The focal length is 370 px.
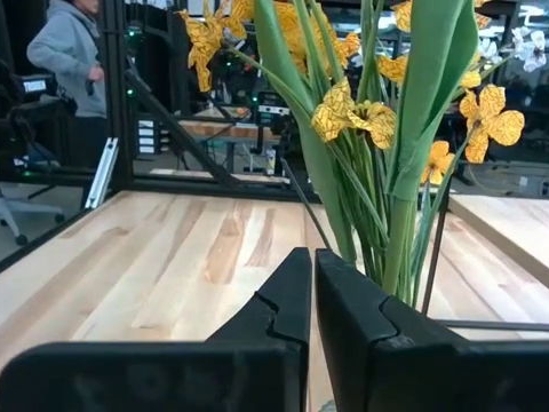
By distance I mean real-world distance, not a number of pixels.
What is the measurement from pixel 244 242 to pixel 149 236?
144 mm

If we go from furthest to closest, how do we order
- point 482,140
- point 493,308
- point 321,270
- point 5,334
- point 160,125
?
point 160,125 > point 493,308 > point 5,334 > point 482,140 > point 321,270

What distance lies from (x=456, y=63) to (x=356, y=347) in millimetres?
87

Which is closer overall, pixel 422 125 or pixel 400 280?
pixel 422 125

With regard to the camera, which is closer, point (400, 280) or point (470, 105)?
point (400, 280)

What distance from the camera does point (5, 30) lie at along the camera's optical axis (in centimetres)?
319.9

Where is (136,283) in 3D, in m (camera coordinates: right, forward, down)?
(-0.164, 0.449, 0.092)

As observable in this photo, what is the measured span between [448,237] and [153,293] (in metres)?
0.482

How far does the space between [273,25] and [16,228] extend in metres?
2.826

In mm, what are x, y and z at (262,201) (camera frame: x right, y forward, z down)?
(-24, 751, -8)

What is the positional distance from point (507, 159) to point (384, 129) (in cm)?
499.1

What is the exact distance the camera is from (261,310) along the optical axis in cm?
6.8

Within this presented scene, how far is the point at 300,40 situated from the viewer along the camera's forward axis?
0.140m

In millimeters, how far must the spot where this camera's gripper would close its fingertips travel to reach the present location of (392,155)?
42

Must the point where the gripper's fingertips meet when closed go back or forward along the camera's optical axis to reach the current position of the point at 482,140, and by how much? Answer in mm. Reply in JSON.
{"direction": "forward", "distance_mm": 76}

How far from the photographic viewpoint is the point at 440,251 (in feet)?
1.897

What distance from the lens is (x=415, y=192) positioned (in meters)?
0.123

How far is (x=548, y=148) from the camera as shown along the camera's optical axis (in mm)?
3814

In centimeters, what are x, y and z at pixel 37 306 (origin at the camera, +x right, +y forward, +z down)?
(-24.9, 39.6, 10.5)

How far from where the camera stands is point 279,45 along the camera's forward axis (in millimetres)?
134

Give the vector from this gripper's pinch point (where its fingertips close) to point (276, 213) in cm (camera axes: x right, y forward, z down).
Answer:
(-1.0, 59.0, -0.4)

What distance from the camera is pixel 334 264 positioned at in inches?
3.63

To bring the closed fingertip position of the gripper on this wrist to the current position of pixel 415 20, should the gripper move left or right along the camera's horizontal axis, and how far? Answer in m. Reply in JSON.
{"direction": "right", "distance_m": 0.026}

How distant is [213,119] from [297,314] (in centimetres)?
185.2

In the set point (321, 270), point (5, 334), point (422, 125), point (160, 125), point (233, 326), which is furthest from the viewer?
point (160, 125)

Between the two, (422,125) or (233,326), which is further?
(422,125)

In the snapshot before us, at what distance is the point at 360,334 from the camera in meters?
0.065
